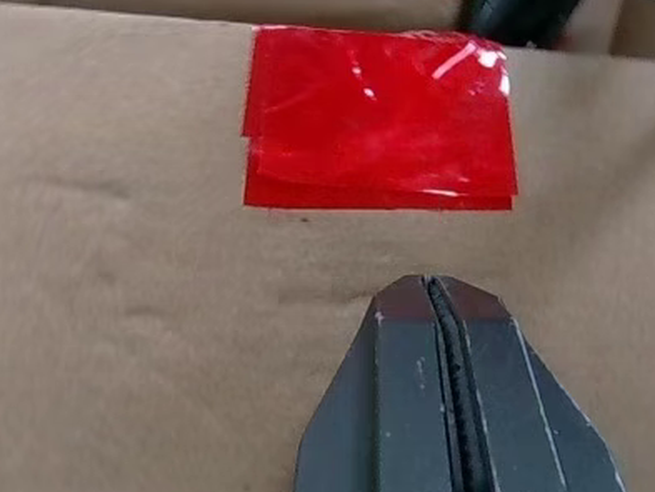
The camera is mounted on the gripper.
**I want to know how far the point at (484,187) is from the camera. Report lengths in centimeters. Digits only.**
10.9

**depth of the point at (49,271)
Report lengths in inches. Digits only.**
4.2

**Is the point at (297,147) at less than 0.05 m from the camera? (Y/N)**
N

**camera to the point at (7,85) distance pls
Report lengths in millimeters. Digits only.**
117

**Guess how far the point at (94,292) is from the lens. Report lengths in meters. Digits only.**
0.105

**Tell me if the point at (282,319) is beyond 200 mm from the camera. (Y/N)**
N

